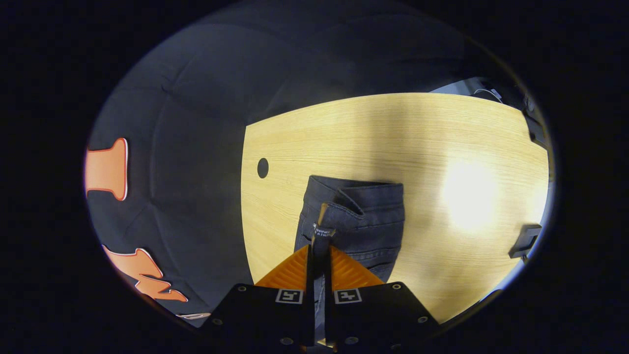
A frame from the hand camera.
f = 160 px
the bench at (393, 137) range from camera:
0.19 m
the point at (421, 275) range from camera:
0.15 m
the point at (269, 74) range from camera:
0.40 m
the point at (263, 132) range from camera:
0.40 m
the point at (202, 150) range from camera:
0.37 m
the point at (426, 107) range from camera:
0.15 m
